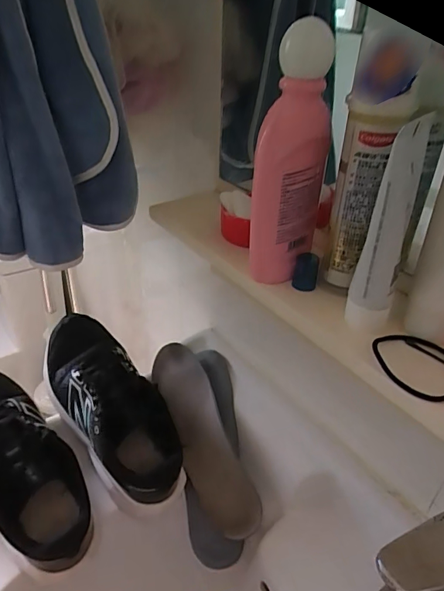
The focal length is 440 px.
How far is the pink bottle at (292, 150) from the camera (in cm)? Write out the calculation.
Edge pixels: (315, 16), (268, 283)
Physical size parallel to the image plane ~ 20.5 cm
Size in the image = sqrt((315 - 268)**2 + (283 - 16)**2) = 271 px
Depth = focal length * physical size / size in the image = 440 * 20.5 / 271 = 33.3 cm
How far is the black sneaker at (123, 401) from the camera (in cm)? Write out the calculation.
Edge pixels: (57, 322), (172, 499)
Physical size parallel to the image plane ~ 25.7 cm
Size in the image = sqrt((172 - 57)**2 + (499 - 322)**2) = 211 px
Depth = focal length * physical size / size in the image = 440 * 25.7 / 211 = 53.6 cm
